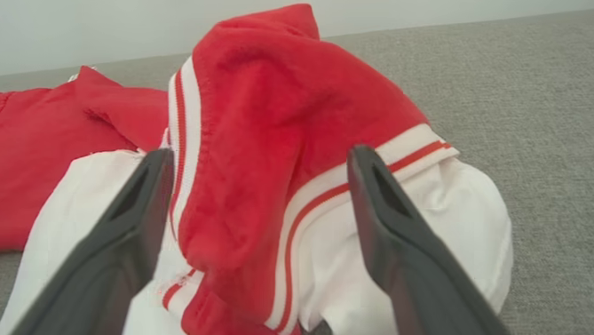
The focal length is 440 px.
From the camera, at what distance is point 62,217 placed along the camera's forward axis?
22.3 cm

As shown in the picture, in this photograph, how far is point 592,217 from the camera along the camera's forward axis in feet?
0.644

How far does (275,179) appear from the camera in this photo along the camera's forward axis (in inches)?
6.28

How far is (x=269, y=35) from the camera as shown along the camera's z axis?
15.4cm

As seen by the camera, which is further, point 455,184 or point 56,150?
point 56,150

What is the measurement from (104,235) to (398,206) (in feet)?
0.184

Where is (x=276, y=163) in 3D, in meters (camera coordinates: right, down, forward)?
(-0.008, -0.002, 0.161)

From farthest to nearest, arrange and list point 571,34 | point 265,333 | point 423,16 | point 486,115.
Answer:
point 423,16
point 571,34
point 486,115
point 265,333

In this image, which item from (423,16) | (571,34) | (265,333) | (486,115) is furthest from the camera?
(423,16)

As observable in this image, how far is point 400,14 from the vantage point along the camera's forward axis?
53.4 cm

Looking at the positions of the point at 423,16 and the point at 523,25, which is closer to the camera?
the point at 523,25

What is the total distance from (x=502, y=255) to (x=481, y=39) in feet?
0.771

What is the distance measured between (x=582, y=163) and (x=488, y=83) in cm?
8.4

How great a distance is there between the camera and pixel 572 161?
0.727 feet

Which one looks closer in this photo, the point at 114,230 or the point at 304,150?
the point at 114,230

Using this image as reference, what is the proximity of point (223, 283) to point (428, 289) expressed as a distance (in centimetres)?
9.1

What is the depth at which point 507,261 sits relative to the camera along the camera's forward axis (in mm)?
173

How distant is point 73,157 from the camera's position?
0.270m

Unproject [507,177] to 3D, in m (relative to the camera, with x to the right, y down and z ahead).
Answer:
(0.102, 0.004, 0.220)

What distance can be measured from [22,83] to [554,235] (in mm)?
435

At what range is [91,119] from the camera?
0.977 feet

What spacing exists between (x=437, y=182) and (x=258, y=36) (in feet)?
0.296

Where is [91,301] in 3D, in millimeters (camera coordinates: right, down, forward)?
(-32, 21, 69)
